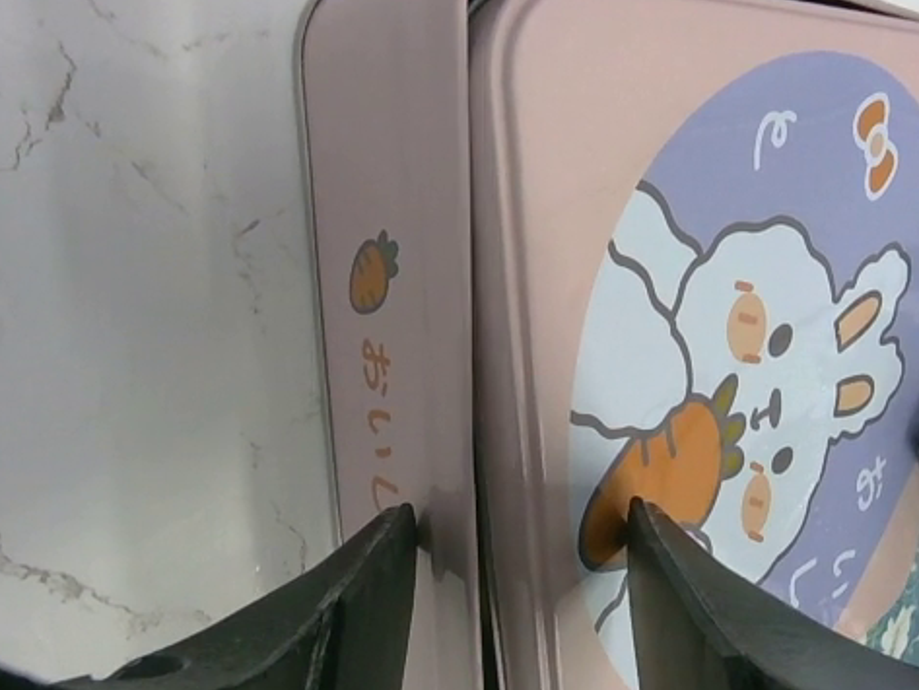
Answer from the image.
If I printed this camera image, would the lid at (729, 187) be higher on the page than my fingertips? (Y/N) Y
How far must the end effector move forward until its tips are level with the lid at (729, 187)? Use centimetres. 5.1
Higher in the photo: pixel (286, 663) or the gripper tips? the gripper tips
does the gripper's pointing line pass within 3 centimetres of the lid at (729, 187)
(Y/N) N
